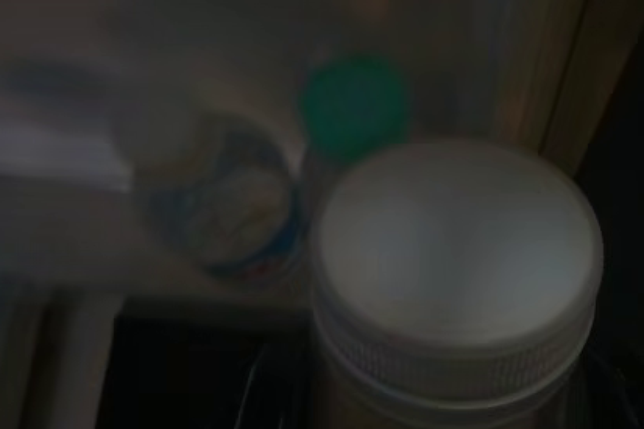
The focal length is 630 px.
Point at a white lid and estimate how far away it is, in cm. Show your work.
Pixel: (459, 248)
Opposite edges: (315, 276), (599, 276)
Size in pixels = 599 - 315 = 284 px
Real size ≈ 3.2 cm
Distance = focal length × real size / size in pixels = 630 × 3.2 / 284 = 7.1 cm
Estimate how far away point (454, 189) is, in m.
0.079
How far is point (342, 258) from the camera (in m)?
0.071
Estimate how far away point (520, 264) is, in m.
0.071
